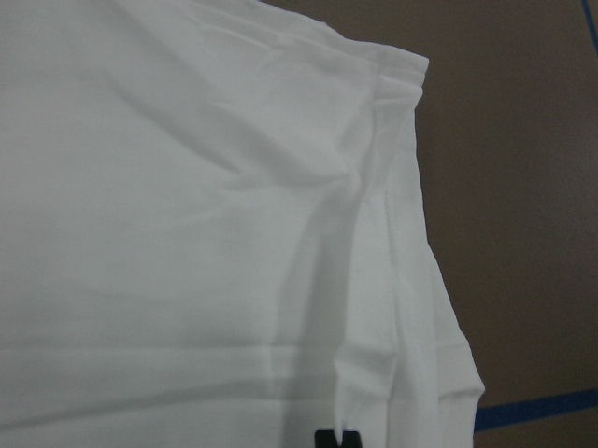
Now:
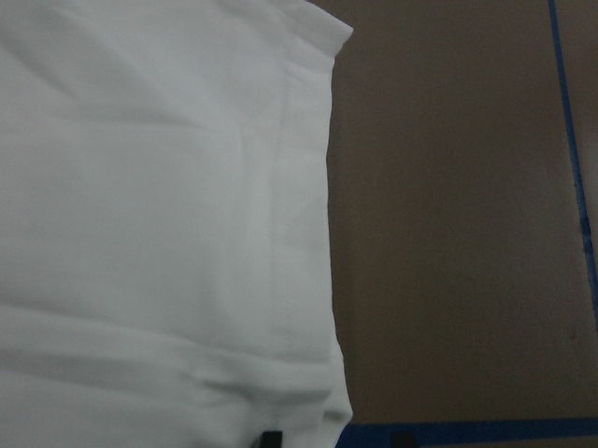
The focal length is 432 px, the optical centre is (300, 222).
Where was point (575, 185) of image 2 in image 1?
out of view
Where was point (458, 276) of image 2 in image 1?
[560, 267]
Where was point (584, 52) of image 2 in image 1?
out of view
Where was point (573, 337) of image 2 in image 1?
out of view
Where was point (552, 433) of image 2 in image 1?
out of view
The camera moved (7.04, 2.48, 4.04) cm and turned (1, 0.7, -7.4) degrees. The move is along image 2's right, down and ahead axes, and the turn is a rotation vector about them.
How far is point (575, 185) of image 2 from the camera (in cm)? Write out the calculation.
In image 1: out of view, so can't triangulate
Depth ≈ 32.2 cm
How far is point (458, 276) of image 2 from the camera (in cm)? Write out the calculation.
In image 1: (560, 267)
Lens distortion: small
With the camera's turn undone = (560, 267) rotated by (-1, -0.7, 7.4) degrees = (545, 307)
Disparity in x = 545 - 458 = 87 px
Pixels from centre = 545 - 300 = 245 px
Depth = (focal length * move right - pixels from centre * move ahead) / disparity = (432 * 7.04 - 245 * 4.04) / 87 = (3041.28 - 989.8) / 87 = 2051.48 / 87 = 23.6 cm
